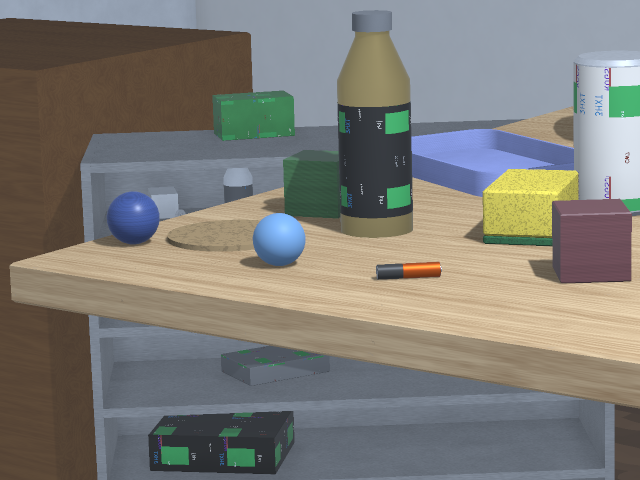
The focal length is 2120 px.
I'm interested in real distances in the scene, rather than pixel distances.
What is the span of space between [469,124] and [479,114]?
1.109 m

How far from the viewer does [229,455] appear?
3.461 m

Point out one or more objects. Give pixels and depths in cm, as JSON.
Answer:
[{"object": "coaster", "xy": [215, 235], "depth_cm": 160.0}, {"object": "can", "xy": [608, 126], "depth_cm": 162.4}]

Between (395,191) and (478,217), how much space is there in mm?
95

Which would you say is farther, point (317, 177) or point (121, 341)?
point (121, 341)

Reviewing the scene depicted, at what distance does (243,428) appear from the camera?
349.5 centimetres

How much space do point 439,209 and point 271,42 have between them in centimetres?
340.5

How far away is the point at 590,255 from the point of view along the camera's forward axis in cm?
143.1

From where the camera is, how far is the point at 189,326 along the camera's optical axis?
57.23 inches

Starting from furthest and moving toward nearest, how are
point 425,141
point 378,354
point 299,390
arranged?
point 299,390
point 425,141
point 378,354

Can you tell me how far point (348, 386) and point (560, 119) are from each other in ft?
4.671

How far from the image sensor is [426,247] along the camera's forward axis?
5.108 ft

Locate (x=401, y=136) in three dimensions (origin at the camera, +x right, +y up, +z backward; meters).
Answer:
(0.061, 0.078, -1.586)

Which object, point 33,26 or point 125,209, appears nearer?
point 125,209

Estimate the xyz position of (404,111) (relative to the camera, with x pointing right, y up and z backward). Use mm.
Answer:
(63, 96, -1585)

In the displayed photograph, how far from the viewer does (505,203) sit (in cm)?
155.1

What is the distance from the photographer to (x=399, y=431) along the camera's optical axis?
3.660 meters

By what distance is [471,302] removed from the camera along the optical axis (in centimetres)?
139.2
